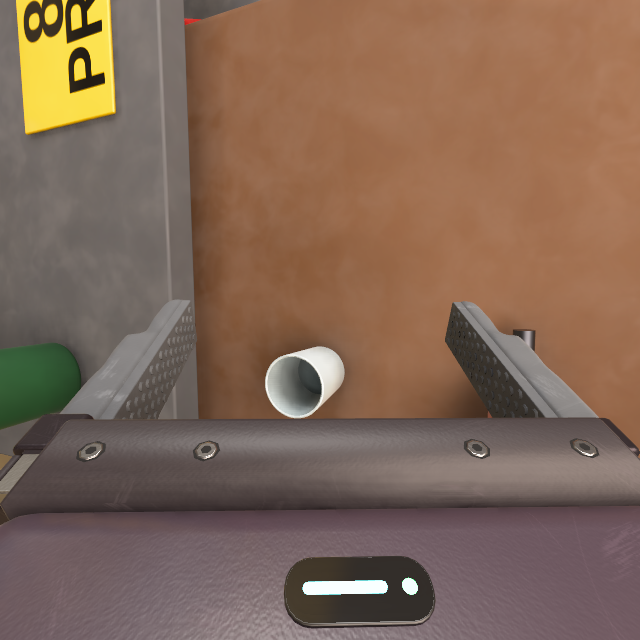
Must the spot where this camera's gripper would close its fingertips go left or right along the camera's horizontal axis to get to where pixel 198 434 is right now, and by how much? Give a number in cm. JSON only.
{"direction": "left", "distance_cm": 2.5}

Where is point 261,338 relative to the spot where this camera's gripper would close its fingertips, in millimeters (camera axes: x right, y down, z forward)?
(-65, 20, 245)

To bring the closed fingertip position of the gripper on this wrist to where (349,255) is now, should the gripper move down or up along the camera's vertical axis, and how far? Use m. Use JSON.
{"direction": "up", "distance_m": 0.063}

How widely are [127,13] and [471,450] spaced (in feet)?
1.492

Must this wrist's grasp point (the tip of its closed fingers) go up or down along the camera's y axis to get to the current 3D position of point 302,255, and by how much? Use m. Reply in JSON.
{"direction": "up", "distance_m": 0.067}

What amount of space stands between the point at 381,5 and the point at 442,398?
0.359m

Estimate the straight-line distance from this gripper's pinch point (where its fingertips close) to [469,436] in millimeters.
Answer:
98

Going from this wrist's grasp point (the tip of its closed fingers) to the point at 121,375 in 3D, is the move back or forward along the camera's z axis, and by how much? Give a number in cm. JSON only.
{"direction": "back", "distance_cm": 5.6}

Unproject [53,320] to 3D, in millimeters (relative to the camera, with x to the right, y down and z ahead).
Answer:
(-293, 1, 411)

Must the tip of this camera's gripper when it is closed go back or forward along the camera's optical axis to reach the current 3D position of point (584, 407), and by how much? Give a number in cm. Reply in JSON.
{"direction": "back", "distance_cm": 6.3}

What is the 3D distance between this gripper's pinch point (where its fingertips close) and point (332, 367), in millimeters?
185

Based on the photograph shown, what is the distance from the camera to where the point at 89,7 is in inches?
13.83

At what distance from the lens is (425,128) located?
330 millimetres

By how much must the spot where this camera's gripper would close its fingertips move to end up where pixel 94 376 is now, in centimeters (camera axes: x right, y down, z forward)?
(-6.7, 1.6, -5.5)

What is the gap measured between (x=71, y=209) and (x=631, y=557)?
0.474 m

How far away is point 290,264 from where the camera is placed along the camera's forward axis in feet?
1.276

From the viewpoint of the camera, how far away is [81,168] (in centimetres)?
37.7

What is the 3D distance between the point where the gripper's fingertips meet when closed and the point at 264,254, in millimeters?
253

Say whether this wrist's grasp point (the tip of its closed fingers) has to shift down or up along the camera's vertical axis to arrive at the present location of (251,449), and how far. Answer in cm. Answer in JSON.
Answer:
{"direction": "down", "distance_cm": 2.4}

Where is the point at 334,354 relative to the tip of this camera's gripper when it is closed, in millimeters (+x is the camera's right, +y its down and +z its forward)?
(13, 34, 206)
